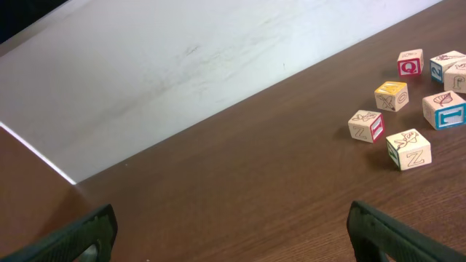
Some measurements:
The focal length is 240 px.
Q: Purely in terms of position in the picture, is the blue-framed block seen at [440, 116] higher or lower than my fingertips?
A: Higher
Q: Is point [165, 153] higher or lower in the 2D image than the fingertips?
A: Higher
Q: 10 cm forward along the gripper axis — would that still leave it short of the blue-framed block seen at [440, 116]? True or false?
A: True
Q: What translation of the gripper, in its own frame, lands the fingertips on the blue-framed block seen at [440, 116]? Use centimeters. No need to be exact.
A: 24 right, then 3 down, then 18 forward
